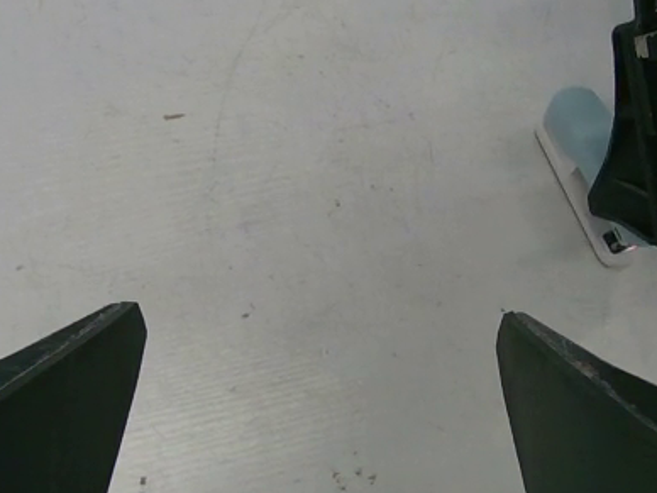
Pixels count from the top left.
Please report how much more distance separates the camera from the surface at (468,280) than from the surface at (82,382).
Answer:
about 262 mm
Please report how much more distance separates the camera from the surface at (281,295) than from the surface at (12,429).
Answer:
about 274 mm
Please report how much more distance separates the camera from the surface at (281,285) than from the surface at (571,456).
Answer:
about 270 mm
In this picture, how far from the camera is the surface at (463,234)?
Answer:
about 390 mm
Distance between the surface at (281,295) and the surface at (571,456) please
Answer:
about 275 mm
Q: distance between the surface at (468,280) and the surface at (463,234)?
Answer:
about 28 mm
